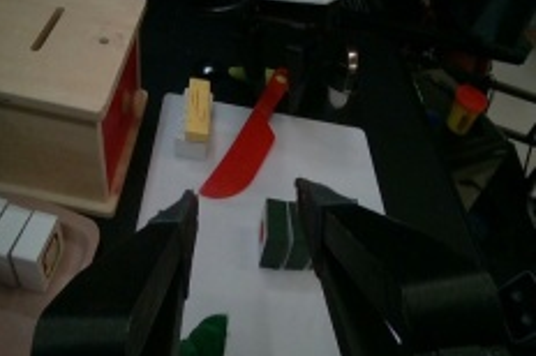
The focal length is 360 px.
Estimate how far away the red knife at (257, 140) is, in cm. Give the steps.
Actual size ≈ 3.9 cm
Endpoints: (242, 131), (269, 148)
Size in the image = √((269 - 242)² + (148 - 131)²) = 32 px
Distance from the camera = focal length · actual size / size in the image = 360 · 3.9 / 32 = 43.9 cm
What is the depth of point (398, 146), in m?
0.510
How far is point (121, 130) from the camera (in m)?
0.391
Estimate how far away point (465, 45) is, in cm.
61.7
